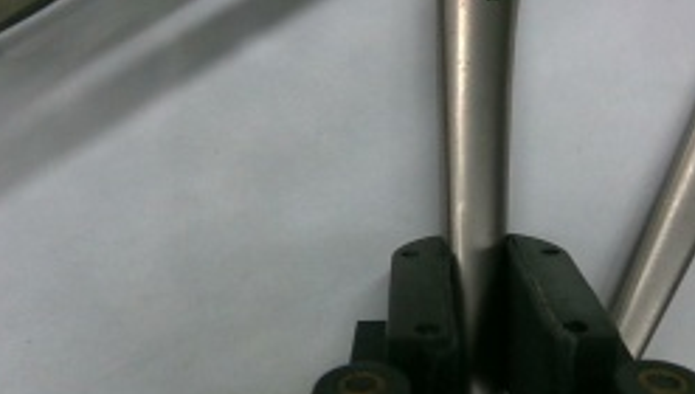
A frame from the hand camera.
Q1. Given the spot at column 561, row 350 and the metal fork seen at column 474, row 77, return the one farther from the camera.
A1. metal fork seen at column 474, row 77

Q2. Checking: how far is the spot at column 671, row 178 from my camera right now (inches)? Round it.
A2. 4

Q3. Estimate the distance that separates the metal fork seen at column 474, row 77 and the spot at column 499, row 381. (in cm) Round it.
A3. 5

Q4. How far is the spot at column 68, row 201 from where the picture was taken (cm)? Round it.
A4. 11

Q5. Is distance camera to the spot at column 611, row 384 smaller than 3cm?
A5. no

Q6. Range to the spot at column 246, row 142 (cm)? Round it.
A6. 11

